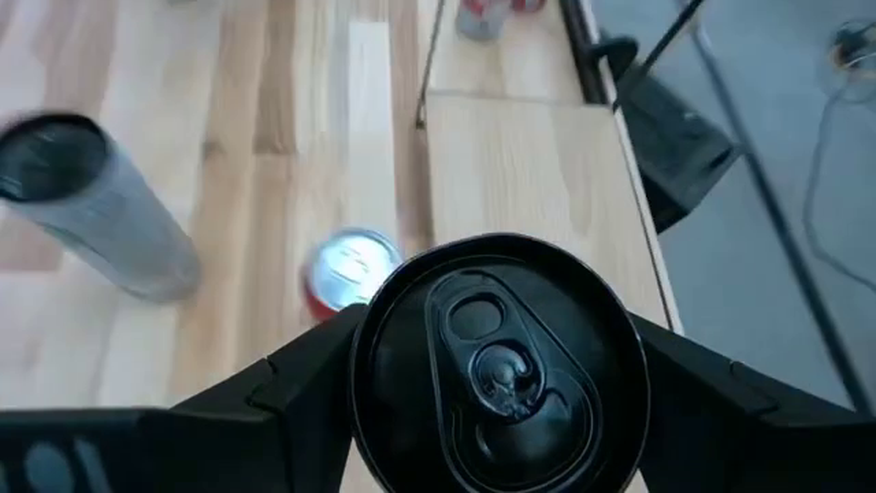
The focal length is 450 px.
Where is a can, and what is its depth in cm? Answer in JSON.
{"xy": [74, 185], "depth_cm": 21.1}
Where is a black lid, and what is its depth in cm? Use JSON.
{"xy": [500, 377], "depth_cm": 8.1}
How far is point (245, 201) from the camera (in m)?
0.39
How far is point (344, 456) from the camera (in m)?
0.09
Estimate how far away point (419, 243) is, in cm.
40.6
